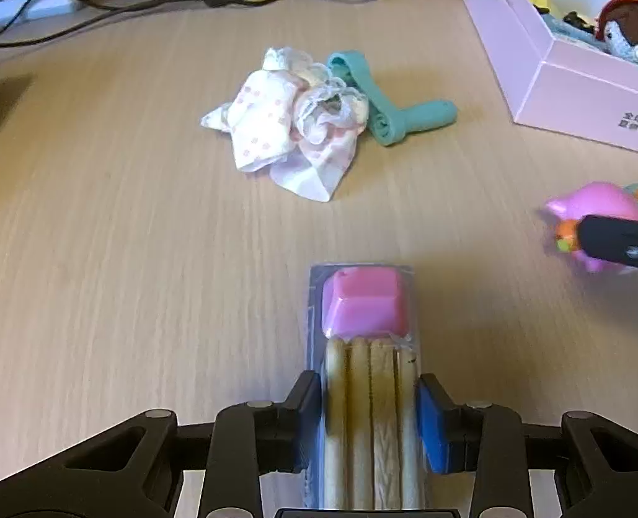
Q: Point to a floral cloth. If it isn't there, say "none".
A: column 290, row 124
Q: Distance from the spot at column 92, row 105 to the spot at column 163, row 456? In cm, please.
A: 25.9 centimetres
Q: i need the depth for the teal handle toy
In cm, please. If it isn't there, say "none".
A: 24.0 centimetres
